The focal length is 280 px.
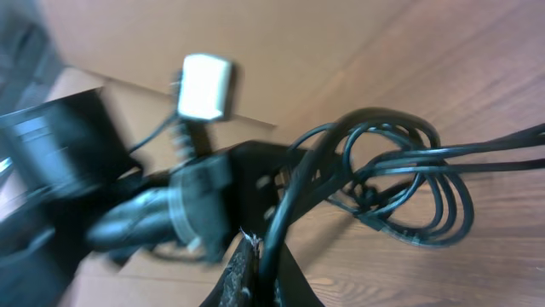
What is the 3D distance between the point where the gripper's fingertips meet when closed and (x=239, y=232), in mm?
85

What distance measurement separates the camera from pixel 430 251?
0.408 metres

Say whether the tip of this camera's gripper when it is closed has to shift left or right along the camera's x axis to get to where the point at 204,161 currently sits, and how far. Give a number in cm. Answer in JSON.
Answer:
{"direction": "left", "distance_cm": 3.7}

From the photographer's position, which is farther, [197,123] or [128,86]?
[128,86]

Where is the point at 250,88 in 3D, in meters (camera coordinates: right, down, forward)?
(-0.063, -0.206, 0.898)

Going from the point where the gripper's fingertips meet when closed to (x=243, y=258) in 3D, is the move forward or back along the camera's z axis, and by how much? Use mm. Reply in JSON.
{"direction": "back", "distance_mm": 18}

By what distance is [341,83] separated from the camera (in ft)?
2.427

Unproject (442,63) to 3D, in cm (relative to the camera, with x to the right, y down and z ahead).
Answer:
(28.5, -14.6, 45.5)

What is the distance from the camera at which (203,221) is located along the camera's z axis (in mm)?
155

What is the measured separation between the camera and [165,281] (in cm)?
86.7

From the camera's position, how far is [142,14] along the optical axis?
25.81 inches

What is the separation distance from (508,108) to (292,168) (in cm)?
34.0

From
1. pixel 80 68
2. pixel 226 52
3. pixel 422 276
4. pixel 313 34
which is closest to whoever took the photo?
pixel 422 276

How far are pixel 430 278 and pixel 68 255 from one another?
44.2cm

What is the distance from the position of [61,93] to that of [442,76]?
1.096m

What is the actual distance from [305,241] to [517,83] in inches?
21.93

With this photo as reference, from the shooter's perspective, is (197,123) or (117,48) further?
(117,48)

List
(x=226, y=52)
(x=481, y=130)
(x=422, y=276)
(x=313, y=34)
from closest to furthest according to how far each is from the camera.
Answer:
(x=481, y=130), (x=422, y=276), (x=313, y=34), (x=226, y=52)

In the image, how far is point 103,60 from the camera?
0.841 meters

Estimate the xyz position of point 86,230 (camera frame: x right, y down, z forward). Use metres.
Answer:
(-0.127, 0.054, 0.190)

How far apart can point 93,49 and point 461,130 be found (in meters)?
0.931

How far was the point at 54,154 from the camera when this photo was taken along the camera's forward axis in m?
0.164

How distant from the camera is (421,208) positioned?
0.435 metres

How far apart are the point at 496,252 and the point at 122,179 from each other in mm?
414

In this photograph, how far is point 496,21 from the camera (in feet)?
1.273

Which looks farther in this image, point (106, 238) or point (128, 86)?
point (128, 86)

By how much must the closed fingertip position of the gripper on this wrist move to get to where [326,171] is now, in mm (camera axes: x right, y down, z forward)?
(38, -22, 91)
